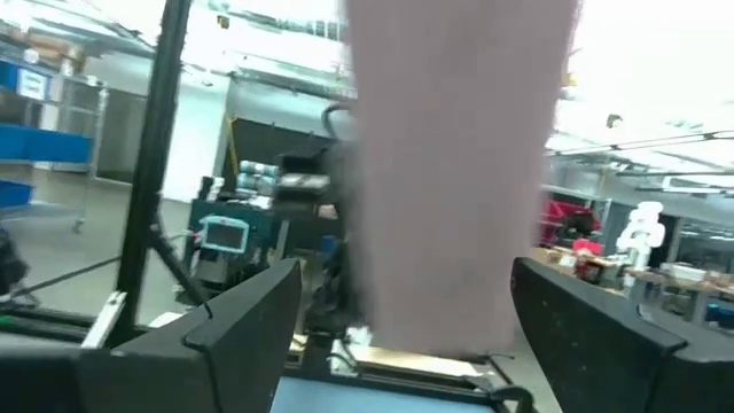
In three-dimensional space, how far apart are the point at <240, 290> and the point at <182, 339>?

roughly 21 millimetres

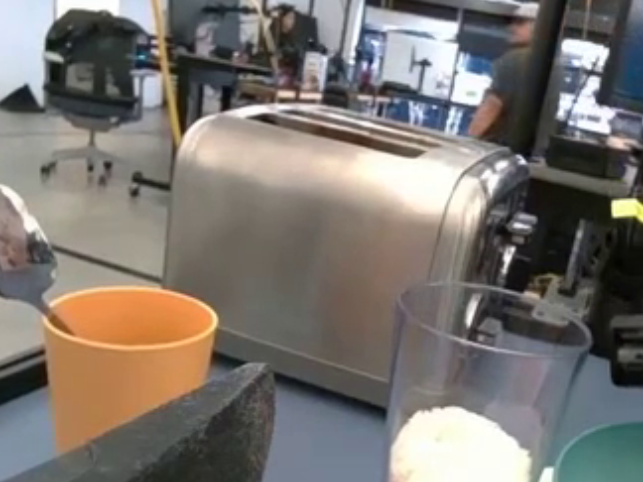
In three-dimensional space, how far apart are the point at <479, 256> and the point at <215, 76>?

roughly 3473 millimetres

